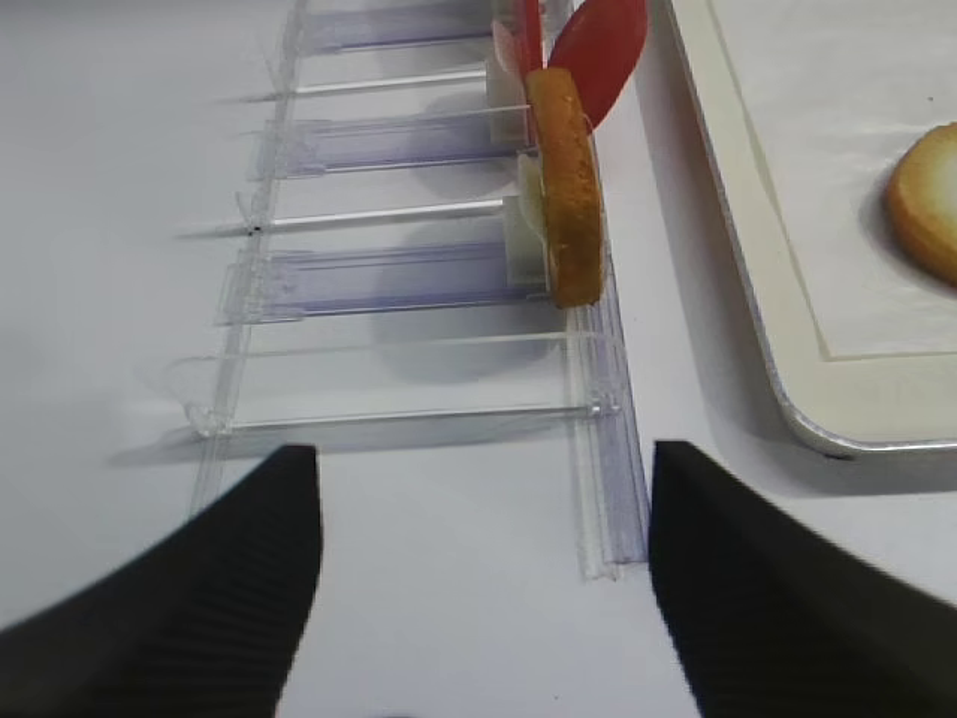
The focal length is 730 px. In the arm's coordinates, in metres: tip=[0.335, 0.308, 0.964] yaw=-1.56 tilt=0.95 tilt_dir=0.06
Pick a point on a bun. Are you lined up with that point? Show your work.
Bun: pixel (573, 195)
Spot straight below the gripper: (512, 671)
Error right in the picture: about 0.029 m
Error up in the picture: about 0.143 m
Picture right, in the arm's axes = (cos(yaw), sin(yaw)) = (cos(-1.56), sin(-1.56)) = (0.011, -1.000)
Picture up, in the arm's axes = (-sin(yaw), cos(yaw)) = (1.000, 0.011)
Move = error right * picture right + error up * picture up = 0.029 * (0.011, -1.000) + 0.143 * (1.000, 0.011) = (0.143, -0.027) m
Goal = tip + move = (0.335, 0.308) + (0.143, -0.027) = (0.478, 0.281) m
Distance to move = sqrt(0.143^2 + (-0.027)^2) = 0.146 m
Lined up (within 0.02 m)? 0.146 >= 0.02, so no
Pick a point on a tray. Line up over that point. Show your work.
Tray: pixel (878, 404)
Spot straight below the gripper: (512, 671)
Error right in the picture: about 0.160 m
Error up in the picture: about 0.101 m
Picture right, in the arm's axes = (cos(yaw), sin(yaw)) = (cos(-1.56), sin(-1.56)) = (0.011, -1.000)
Picture up, in the arm's axes = (-sin(yaw), cos(yaw)) = (1.000, 0.011)
Move = error right * picture right + error up * picture up = 0.160 * (0.011, -1.000) + 0.101 * (1.000, 0.011) = (0.103, -0.159) m
Goal = tip + move = (0.335, 0.308) + (0.103, -0.159) = (0.438, 0.149) m
Distance to move = sqrt(0.103^2 + (-0.159)^2) = 0.189 m
Lined up already (within 0.02 m)? 0.189 >= 0.02, so no
